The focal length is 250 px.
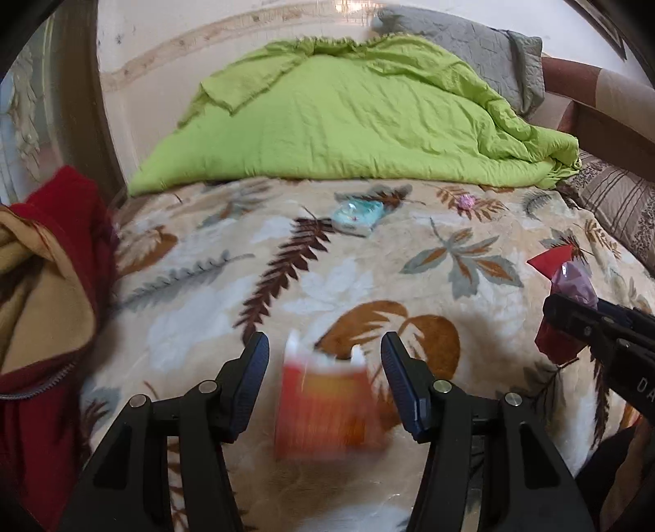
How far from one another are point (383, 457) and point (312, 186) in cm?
44.4

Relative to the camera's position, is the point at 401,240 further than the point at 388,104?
No

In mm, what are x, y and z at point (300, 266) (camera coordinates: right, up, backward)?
(-28, 7, -275)

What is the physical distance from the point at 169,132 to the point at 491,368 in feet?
3.79

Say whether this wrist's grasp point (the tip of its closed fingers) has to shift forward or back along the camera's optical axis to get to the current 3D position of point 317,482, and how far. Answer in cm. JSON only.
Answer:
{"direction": "back", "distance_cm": 1.8}

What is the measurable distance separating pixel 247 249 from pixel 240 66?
1.932 feet

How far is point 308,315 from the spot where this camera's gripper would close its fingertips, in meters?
0.09

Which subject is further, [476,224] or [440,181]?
[440,181]

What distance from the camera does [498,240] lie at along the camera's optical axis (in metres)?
0.29

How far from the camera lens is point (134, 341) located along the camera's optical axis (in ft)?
0.64

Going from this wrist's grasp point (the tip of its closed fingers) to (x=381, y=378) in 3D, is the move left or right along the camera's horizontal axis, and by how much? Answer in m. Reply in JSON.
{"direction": "right", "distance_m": 0.040}

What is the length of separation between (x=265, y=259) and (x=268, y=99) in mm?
435

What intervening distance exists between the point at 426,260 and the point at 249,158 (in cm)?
40.5

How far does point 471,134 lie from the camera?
1.687 feet

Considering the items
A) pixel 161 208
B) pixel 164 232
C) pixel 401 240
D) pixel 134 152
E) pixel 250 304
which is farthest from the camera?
pixel 134 152

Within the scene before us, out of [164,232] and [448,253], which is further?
[164,232]

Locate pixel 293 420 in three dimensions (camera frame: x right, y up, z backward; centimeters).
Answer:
(-2.1, -9.5, -14.2)

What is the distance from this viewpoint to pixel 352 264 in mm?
276

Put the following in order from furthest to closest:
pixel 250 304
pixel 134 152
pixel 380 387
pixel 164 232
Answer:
pixel 134 152 > pixel 164 232 > pixel 250 304 > pixel 380 387

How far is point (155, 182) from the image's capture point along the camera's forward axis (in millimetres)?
480

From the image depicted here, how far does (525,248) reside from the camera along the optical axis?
0.890 ft

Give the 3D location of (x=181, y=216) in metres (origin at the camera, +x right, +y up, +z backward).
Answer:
(-0.257, 0.100, -0.389)

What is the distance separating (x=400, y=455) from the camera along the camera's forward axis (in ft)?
0.40

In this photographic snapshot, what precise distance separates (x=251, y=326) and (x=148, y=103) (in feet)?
3.49

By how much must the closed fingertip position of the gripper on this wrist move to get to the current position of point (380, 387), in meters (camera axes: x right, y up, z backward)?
(0.039, -0.046, -0.031)

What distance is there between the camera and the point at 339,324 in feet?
0.70

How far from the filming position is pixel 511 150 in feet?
1.51
